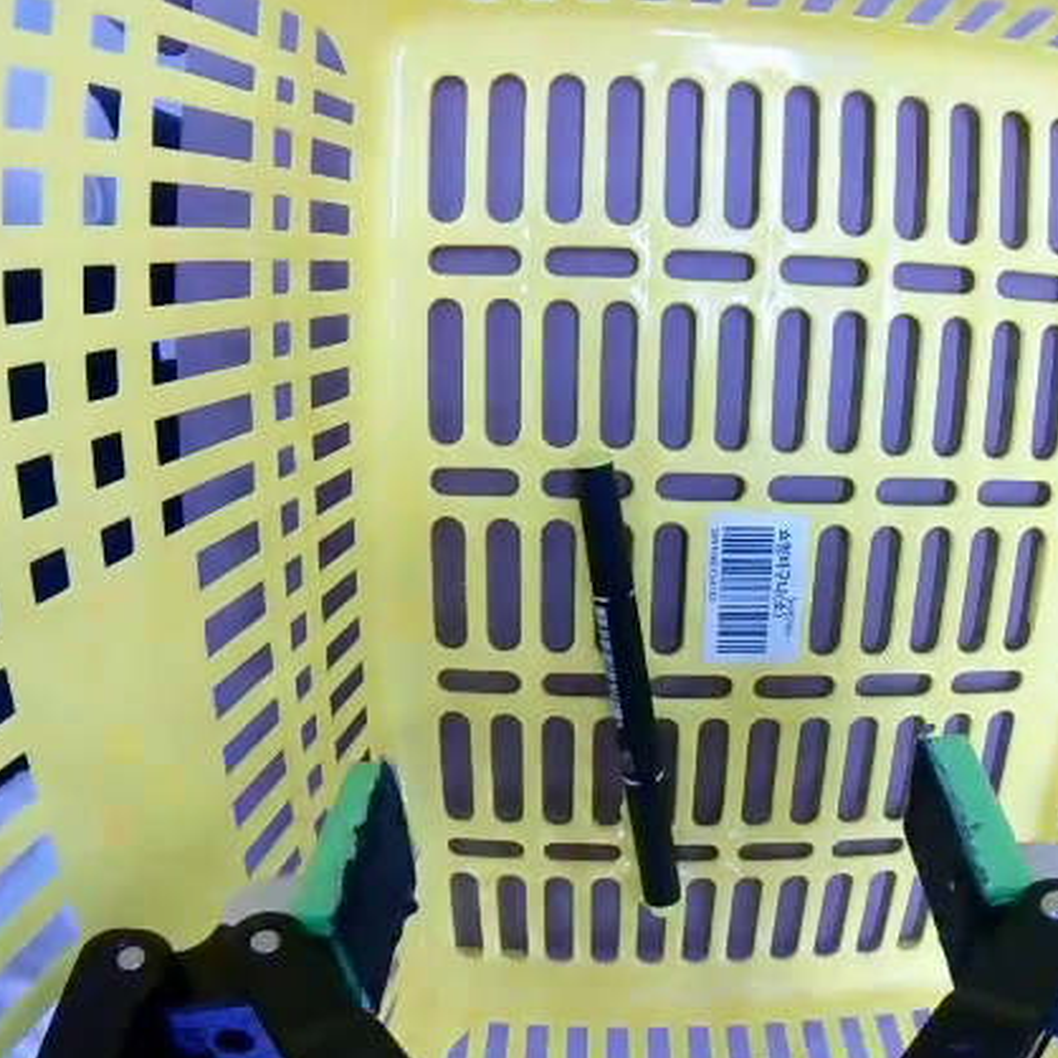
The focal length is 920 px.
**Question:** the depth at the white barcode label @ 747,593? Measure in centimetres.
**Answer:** 22.8

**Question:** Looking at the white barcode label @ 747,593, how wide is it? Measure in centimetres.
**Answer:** 2.5

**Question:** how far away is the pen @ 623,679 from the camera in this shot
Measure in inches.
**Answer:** 8.7

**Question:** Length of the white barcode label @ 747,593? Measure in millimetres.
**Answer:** 39

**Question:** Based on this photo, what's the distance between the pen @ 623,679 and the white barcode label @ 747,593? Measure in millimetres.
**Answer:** 38

